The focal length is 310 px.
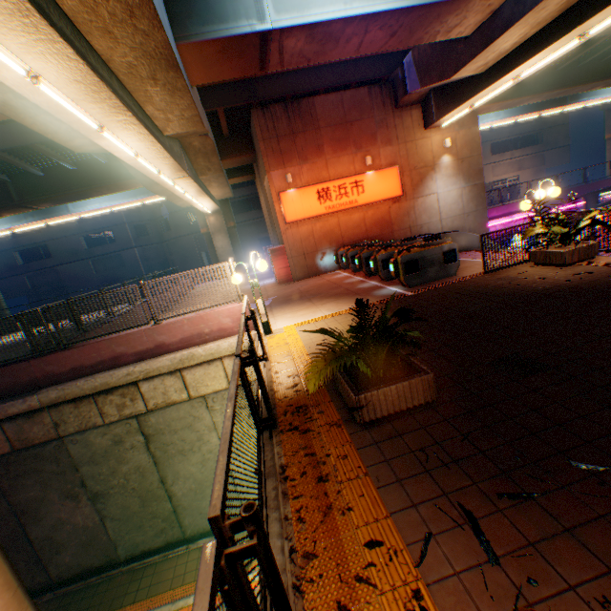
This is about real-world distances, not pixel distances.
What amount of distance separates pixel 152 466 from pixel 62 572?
4.39m

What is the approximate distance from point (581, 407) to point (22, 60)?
30.5 ft

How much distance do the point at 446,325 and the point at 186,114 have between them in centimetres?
974

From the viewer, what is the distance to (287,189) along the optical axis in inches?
633

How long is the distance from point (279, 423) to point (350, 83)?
17.5 meters

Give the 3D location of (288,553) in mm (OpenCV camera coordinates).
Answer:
(-137, 2037, 2512)

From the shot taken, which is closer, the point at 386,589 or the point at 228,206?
the point at 386,589

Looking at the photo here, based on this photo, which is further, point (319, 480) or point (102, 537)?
point (102, 537)

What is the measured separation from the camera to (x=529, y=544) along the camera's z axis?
7.11 ft

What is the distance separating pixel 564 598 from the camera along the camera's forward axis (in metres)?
1.85

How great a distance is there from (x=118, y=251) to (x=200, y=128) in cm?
3302

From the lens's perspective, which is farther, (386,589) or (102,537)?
(102,537)

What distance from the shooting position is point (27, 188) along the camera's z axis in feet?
56.2

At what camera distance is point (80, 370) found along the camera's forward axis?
27.9 ft

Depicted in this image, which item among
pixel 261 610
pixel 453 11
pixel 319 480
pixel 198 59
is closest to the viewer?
pixel 261 610

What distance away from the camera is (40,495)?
882cm

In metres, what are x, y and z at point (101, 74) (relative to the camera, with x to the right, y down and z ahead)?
(-4.01, -4.54, 6.02)

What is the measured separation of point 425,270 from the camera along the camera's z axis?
976 centimetres

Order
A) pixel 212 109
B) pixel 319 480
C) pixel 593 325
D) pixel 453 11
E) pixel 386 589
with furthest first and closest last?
pixel 212 109
pixel 453 11
pixel 593 325
pixel 319 480
pixel 386 589

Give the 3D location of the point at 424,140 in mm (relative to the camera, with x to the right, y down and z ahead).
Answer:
(6523, -9038, 16766)

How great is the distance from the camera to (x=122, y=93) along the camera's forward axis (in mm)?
7094

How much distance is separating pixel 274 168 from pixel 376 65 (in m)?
7.44

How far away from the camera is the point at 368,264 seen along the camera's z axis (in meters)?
13.1
